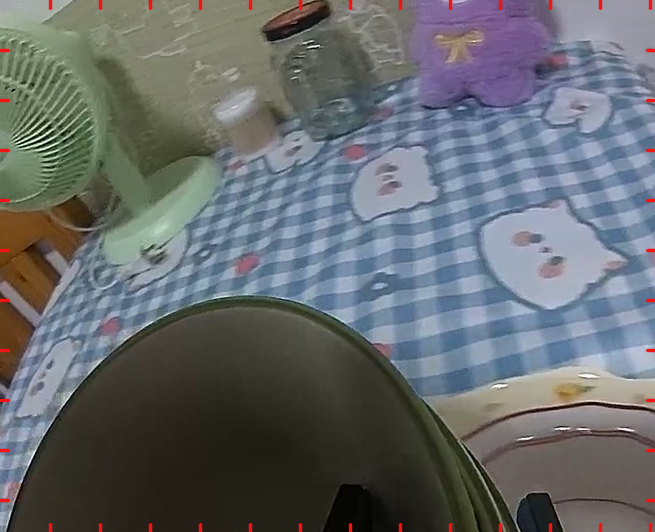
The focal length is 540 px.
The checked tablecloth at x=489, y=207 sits 39 centimeters from the camera.
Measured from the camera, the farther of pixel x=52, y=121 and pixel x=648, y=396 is pixel x=52, y=121.
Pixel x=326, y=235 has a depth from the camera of 45 centimeters.
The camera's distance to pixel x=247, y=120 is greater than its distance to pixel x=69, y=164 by 11 centimeters.
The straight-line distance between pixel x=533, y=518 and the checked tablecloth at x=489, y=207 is 32 centimeters.
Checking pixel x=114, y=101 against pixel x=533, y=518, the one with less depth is pixel x=533, y=518.
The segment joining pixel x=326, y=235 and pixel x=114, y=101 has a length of 41 centimeters.
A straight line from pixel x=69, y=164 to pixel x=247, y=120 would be 20 centimeters long.
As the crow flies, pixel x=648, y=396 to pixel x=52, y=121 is 49 centimeters.
